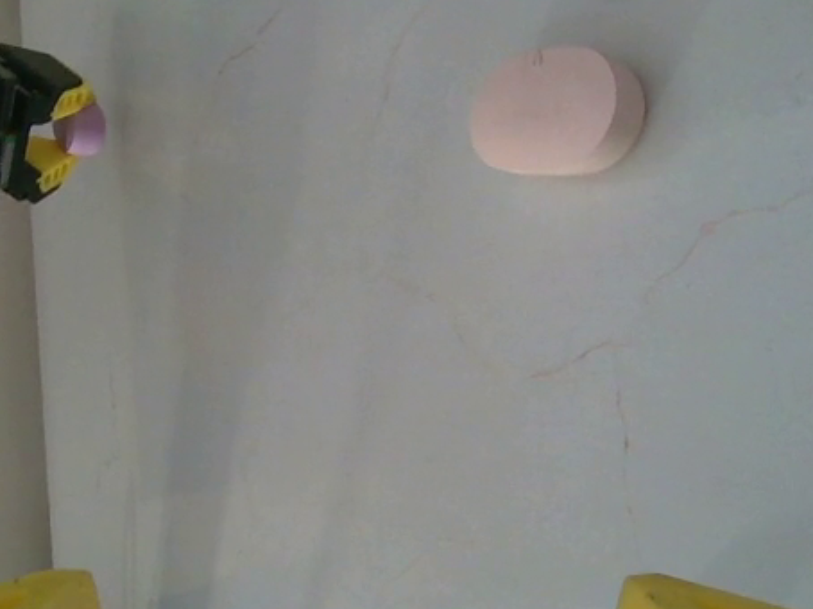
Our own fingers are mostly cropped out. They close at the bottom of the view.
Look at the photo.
From the fingertips, the distance to the pink case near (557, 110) comes to 18.7 cm.
